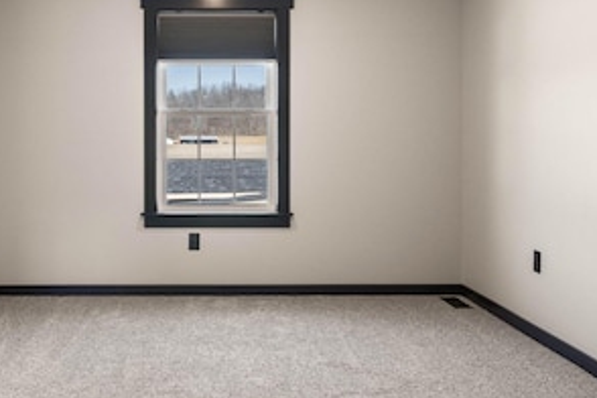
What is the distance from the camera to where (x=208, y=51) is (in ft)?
17.1

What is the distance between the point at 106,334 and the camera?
4.14 m

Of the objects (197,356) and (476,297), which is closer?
(197,356)

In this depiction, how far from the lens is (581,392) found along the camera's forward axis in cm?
352

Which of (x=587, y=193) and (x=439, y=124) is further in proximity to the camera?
(x=439, y=124)

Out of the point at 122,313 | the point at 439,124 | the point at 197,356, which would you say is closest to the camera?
the point at 197,356

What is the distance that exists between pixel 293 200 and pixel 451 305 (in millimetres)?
1440

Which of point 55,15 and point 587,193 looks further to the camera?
point 55,15

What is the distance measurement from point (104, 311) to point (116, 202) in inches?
36.1

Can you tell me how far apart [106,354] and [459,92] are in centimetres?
348

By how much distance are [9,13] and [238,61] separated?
1894 millimetres

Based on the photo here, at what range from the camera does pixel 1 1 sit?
15.9 ft

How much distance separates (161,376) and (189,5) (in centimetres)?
298

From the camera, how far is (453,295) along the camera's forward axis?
18.1ft

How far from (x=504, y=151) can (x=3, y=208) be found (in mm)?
3847

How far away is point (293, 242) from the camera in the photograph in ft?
17.6

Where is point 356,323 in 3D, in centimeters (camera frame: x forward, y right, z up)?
(463, 37, -85)

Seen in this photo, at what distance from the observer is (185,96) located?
17.2 feet

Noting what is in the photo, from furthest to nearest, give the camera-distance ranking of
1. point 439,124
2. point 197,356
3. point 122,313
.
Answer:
point 439,124, point 122,313, point 197,356

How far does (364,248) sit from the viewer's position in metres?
5.46

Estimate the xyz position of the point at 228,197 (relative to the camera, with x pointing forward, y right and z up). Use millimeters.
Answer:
(5429, -602, 13)

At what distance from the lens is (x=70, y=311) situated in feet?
15.2

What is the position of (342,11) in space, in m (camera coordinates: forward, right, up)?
(5.29, 0.34, 1.53)
